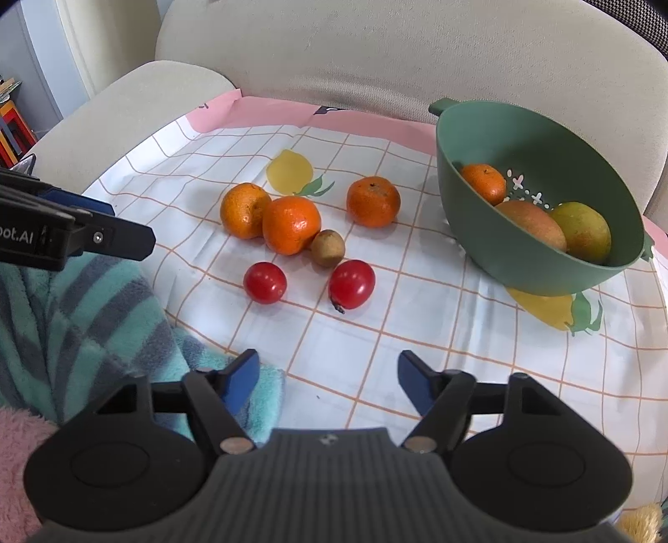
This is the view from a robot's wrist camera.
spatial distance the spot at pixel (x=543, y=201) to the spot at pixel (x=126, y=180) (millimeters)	493
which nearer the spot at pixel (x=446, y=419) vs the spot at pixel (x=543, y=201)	spot at pixel (x=446, y=419)
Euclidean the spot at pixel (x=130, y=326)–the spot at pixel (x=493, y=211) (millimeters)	217
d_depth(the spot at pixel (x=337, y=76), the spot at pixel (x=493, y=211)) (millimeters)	236
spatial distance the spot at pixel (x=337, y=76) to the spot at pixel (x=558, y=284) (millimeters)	410
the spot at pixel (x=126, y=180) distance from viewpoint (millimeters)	317
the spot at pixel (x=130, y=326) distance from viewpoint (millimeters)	148
